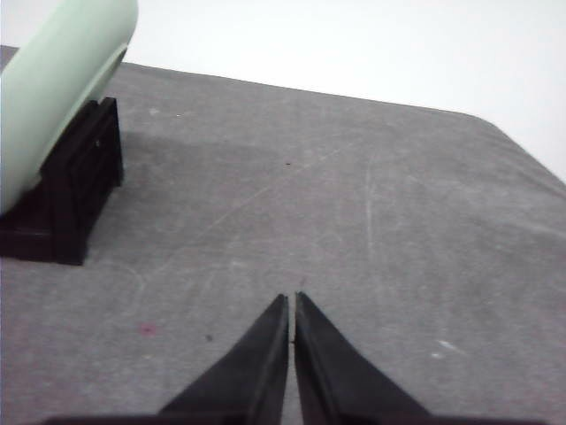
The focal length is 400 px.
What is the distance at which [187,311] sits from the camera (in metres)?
0.261

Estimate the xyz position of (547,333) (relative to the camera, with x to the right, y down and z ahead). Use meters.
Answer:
(0.191, 0.090, 0.298)

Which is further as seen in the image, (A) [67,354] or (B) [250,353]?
(A) [67,354]

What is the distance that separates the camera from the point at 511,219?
0.435 metres

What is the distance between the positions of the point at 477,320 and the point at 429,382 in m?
0.077

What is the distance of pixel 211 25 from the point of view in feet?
2.077

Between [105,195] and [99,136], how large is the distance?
5.8 centimetres

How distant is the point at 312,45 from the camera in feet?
2.141

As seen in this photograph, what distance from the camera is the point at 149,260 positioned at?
294 mm

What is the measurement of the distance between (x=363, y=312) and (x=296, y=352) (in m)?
0.188

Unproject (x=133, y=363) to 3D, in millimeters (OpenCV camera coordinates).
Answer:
(-88, 85, 225)

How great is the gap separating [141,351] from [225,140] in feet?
0.983

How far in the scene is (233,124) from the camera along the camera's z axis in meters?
0.527

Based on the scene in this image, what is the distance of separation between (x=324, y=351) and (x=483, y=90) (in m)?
0.732

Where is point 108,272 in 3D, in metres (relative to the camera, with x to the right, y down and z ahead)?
(-0.126, 0.042, 0.278)

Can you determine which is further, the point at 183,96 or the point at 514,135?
the point at 514,135

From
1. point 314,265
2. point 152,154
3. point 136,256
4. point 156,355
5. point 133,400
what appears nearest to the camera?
point 133,400

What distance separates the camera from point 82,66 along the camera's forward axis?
21.1 centimetres

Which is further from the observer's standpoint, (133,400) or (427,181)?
(427,181)

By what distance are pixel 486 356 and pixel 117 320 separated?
24.1 centimetres

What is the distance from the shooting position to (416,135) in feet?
1.989

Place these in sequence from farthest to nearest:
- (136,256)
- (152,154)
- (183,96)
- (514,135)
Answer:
1. (514,135)
2. (183,96)
3. (152,154)
4. (136,256)

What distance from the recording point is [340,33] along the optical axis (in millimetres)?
643
